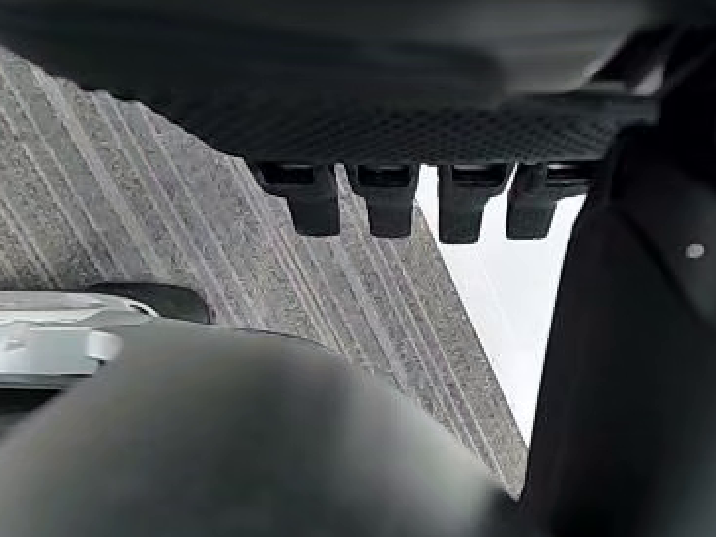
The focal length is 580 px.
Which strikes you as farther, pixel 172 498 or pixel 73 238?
pixel 73 238

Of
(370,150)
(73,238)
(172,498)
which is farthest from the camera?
(73,238)

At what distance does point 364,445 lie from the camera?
0.071 meters

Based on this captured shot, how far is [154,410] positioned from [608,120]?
69mm

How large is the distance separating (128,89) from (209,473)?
43 millimetres

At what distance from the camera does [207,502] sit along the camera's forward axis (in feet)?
0.218

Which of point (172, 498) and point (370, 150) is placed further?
point (370, 150)

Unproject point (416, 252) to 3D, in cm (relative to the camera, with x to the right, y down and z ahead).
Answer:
(6.9, -1.7, 65.9)

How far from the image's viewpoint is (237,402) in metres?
0.085

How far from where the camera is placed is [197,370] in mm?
98

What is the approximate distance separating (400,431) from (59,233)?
1.901 ft

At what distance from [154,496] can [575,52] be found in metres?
0.063

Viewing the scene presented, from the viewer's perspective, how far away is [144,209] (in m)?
0.601

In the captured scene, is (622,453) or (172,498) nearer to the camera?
(622,453)

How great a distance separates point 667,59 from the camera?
0.165 ft

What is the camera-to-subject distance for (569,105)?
0.060 meters

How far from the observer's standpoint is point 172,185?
607 millimetres

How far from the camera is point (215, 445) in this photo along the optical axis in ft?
0.249

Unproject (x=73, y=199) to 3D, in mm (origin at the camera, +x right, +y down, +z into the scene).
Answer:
(-253, -59, 588)

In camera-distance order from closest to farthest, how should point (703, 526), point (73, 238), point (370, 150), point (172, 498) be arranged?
point (703, 526) → point (172, 498) → point (370, 150) → point (73, 238)

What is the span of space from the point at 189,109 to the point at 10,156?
572 mm

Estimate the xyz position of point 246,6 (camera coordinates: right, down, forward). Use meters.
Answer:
(-0.008, -0.019, 0.049)
